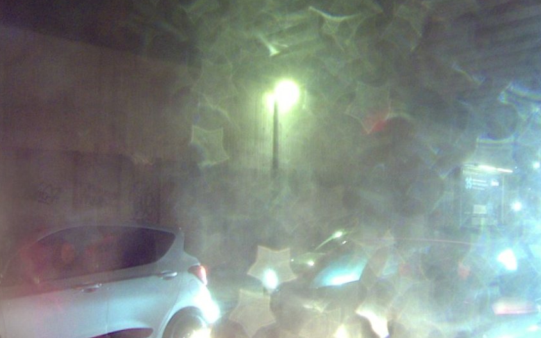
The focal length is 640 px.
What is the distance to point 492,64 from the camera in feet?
57.1

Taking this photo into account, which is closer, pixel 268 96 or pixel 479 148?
pixel 268 96

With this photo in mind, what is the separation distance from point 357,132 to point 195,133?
6.63 meters

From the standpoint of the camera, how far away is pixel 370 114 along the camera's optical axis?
66.5 ft

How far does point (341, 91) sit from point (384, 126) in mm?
1821

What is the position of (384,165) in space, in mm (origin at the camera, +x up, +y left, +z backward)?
(82, -3584, -20916)

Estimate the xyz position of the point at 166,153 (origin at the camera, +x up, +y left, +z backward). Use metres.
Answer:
(0.32, 2.35, -14.11)

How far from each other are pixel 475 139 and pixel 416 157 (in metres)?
4.46

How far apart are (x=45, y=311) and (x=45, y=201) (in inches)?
281

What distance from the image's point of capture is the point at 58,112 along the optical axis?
12.1 m

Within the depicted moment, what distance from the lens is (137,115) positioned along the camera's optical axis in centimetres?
1352

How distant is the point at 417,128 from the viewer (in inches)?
881

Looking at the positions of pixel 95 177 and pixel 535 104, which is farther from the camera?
pixel 535 104

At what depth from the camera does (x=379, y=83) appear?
19354 mm

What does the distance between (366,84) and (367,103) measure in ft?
11.6

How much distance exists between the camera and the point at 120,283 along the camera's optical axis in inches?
225

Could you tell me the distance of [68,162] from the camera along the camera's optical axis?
12.2 metres

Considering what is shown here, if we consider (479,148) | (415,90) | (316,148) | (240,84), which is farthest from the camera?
(479,148)

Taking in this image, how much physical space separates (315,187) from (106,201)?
6972 millimetres

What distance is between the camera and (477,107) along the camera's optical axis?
23718mm

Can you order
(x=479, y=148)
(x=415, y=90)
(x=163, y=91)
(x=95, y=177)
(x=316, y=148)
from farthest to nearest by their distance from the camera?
(x=479, y=148), (x=415, y=90), (x=316, y=148), (x=163, y=91), (x=95, y=177)

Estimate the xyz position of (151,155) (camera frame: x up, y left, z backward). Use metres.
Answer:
(0.28, 2.61, -13.76)

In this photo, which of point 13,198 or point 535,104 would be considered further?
point 535,104
